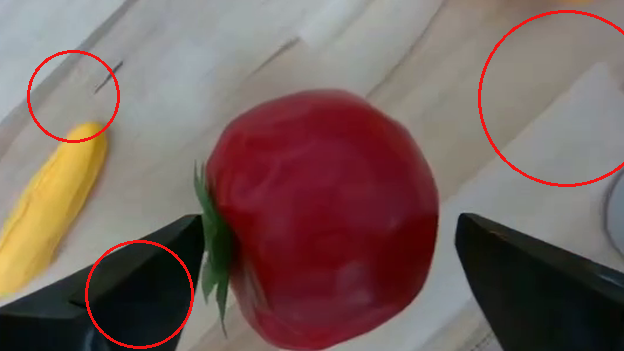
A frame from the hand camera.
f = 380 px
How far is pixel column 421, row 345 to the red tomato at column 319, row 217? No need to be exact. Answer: About 12 centimeters
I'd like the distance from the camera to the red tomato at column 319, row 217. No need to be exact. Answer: About 8 centimeters
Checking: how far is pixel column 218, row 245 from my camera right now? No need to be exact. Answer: About 9 centimeters
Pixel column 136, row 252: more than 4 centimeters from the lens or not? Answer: Yes
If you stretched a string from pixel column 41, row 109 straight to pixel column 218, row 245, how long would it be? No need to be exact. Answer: About 8 centimeters
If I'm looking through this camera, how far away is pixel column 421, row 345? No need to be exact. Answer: About 17 centimeters
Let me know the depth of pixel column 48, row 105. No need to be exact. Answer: About 12 centimeters
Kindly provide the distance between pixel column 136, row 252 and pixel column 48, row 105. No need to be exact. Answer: About 7 centimeters
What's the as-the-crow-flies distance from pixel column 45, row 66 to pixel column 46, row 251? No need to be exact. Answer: About 6 centimeters
